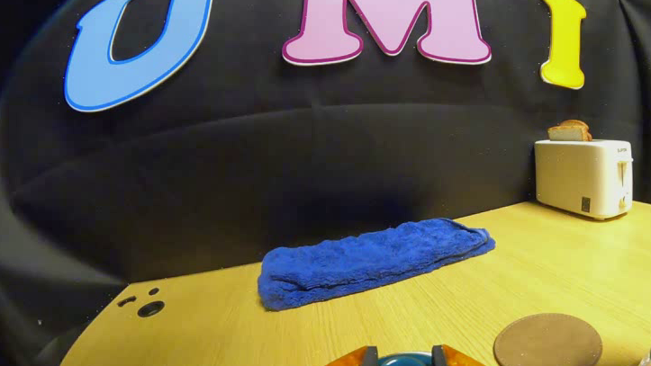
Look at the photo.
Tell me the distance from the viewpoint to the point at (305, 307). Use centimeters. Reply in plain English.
Along the camera's viewing axis, the point at (305, 307) is 32.9cm out.
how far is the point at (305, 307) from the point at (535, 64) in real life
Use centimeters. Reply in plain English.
A straight line from the point at (535, 64) to the point at (305, 307) would be 65.7cm long.
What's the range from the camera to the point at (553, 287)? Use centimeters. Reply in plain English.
Along the camera's viewing axis, the point at (553, 287) is 22.9cm out.
